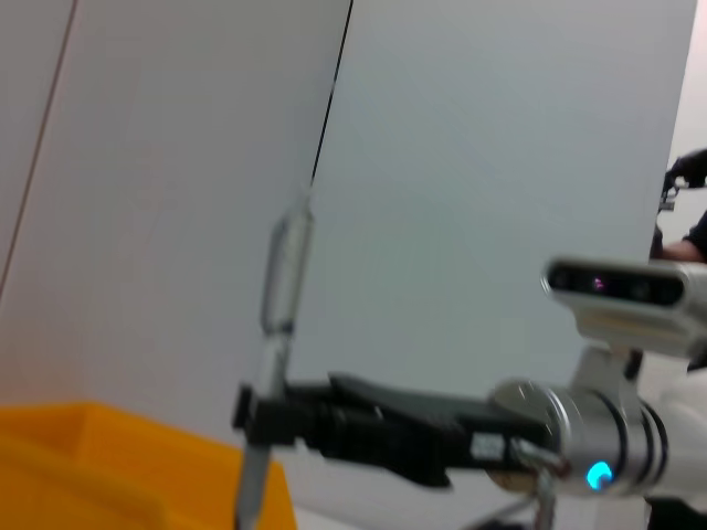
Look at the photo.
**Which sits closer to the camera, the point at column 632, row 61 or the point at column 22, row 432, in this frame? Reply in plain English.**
Looking at the point at column 632, row 61 and the point at column 22, row 432, the camera sits closer to the point at column 22, row 432.

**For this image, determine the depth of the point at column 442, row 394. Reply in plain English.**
In camera coordinates, the point at column 442, row 394 has a depth of 76.2 centimeters.

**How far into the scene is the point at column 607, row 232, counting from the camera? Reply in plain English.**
The range from the camera to the point at column 607, row 232 is 72.9 centimeters.

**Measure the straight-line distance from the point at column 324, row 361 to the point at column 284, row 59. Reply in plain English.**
Straight-line distance, the point at column 324, row 361 to the point at column 284, row 59: 34.8 centimeters.

